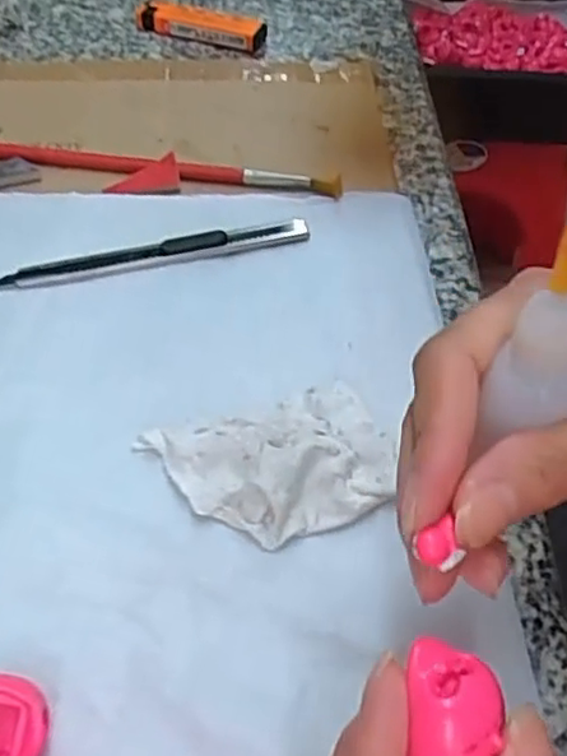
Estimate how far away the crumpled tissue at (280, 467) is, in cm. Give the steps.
Edges: (176, 490), (396, 434)
Actual span ≈ 7.8 cm
Span in pixels = √((396 - 176)² + (490 - 434)²) = 227 px
Focal length ≈ 780 px
Depth = focal length · actual span / span in pixels = 780 · 7.8 / 227 = 26.8 cm
